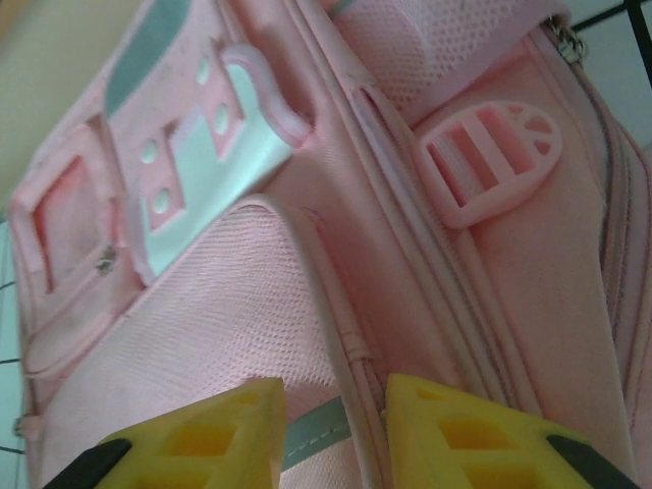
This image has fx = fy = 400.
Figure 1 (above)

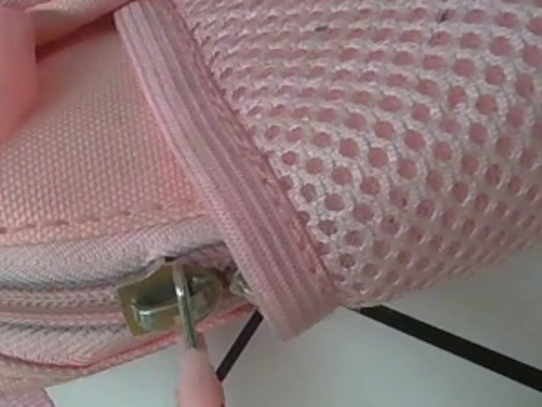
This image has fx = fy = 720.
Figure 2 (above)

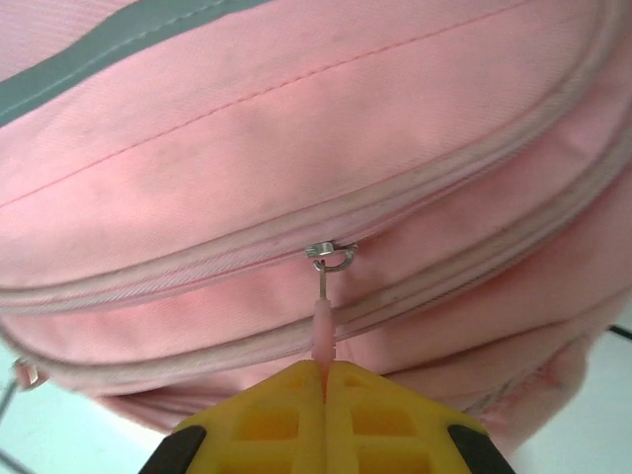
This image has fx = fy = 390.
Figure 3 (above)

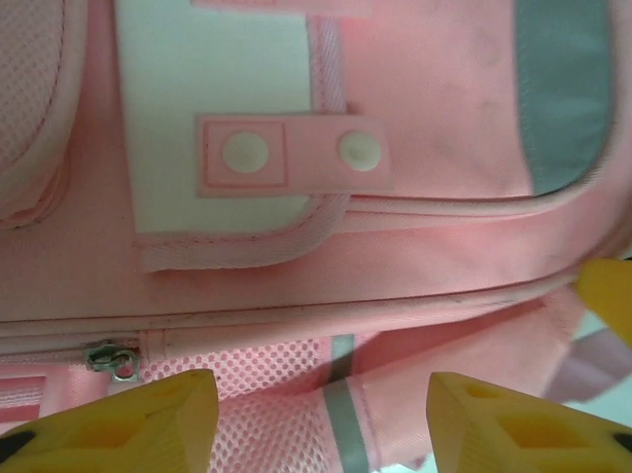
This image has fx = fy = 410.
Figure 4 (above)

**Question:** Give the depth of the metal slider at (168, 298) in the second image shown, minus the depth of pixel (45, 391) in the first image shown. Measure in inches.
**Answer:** -6 inches.

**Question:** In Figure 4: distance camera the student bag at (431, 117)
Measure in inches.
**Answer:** Around 5 inches.

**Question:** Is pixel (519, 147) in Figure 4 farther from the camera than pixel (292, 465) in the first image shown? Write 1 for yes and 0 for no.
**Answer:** 1

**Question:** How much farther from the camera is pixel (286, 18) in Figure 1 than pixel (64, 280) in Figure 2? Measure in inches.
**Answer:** 3 inches.

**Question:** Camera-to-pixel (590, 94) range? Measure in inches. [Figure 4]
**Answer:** Around 6 inches.

